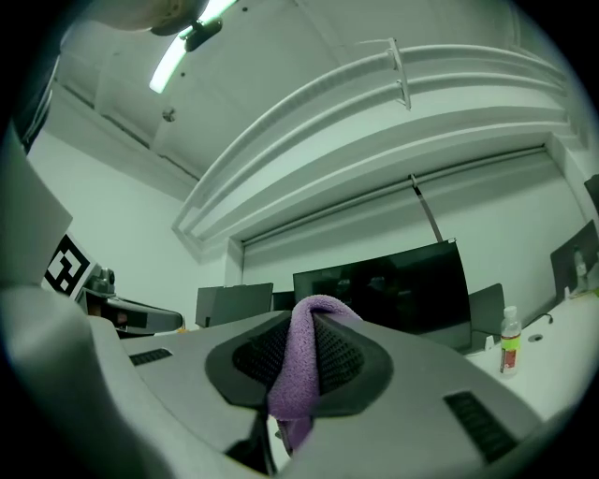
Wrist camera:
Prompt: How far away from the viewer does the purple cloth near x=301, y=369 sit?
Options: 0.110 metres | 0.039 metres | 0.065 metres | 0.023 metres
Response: 0.065 metres

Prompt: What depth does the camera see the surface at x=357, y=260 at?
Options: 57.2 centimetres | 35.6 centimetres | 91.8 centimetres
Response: 91.8 centimetres

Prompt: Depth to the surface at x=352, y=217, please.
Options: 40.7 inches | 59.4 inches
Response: 40.7 inches

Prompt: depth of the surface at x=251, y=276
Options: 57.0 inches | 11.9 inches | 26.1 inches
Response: 57.0 inches

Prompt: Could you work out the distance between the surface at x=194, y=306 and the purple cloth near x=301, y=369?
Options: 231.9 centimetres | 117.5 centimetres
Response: 231.9 centimetres

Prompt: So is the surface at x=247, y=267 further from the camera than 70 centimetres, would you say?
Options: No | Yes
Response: Yes

